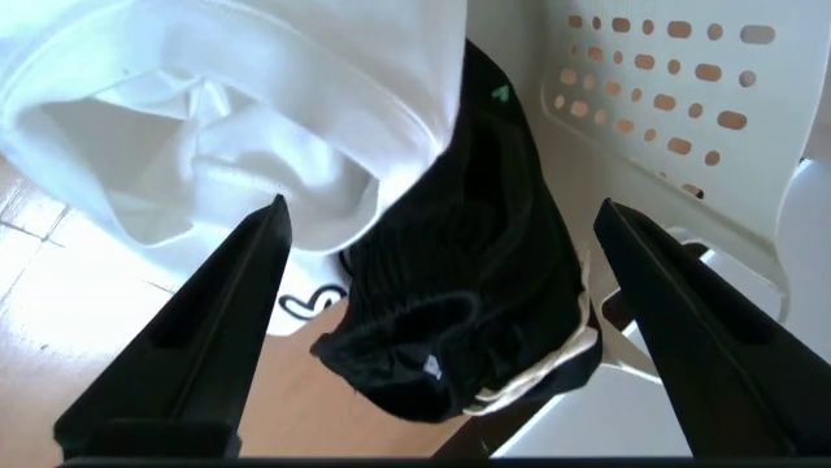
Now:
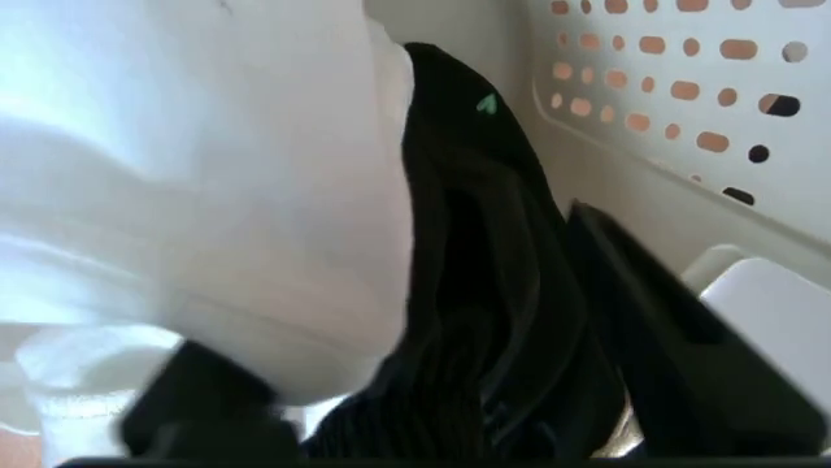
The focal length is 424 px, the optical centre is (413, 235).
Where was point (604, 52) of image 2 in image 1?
[605, 64]
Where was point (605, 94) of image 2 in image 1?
[601, 100]
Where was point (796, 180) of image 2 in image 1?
[737, 180]
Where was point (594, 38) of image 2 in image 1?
[599, 51]
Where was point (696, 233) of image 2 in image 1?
[656, 215]
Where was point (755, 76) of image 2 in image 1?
[717, 95]
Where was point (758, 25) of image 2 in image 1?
[725, 54]
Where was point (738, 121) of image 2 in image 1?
[700, 131]
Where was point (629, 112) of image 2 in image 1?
[618, 117]
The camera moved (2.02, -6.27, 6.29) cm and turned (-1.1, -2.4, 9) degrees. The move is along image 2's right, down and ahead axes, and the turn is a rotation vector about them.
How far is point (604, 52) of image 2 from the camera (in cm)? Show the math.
Match in image 1: (605, 64)
Lens distortion: small
Corrected for the turn = (605, 64) rotated by (1.1, 2.4, -9) degrees = (598, 21)
Parallax in y = 21 - 52 = -31 px
Pixels from centre = 21 - 235 = -214 px
Depth = (focal length · move down - pixels from centre · move ahead) / parallax = (424 · (-6.27) - (-214) · 6.29) / (-31) = (-2658.48 - (-1346.06)) / (-31) = -1312.42 / (-31) = 42.3 cm
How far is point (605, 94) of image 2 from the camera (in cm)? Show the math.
Match in image 1: (601, 100)
Lens distortion: small
Corrected for the turn = (601, 100) rotated by (1.1, 2.4, -9) degrees = (599, 58)
Parallax in y = 58 - 94 = -36 px
Pixels from centre = 58 - 235 = -177 px
Depth = (focal length · move down - pixels from centre · move ahead) / parallax = (424 · (-6.27) - (-177) · 6.29) / (-36) = (-2658.48 - (-1113.33)) / (-36) = -1545.15 / (-36) = 42.9 cm
